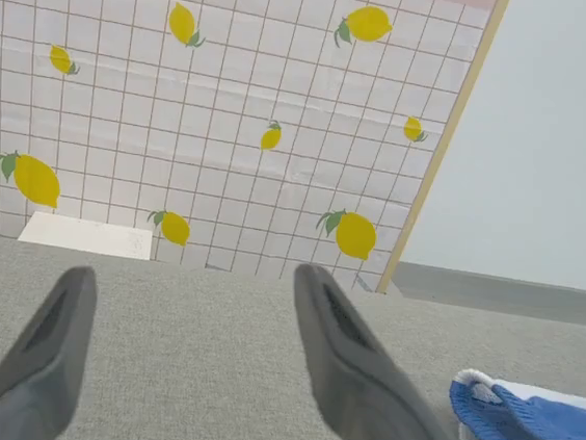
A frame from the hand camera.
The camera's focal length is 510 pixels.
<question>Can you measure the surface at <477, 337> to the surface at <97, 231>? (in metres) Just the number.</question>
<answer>0.636</answer>
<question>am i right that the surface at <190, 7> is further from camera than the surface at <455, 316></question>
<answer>yep</answer>
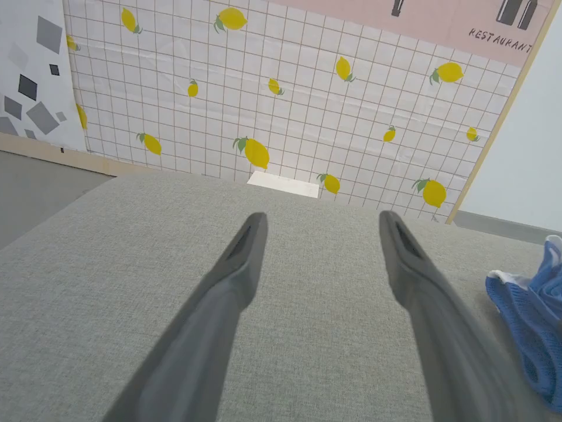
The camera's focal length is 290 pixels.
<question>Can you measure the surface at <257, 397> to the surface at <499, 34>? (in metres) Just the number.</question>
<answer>0.917</answer>
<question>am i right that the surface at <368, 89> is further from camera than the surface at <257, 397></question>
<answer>yep</answer>
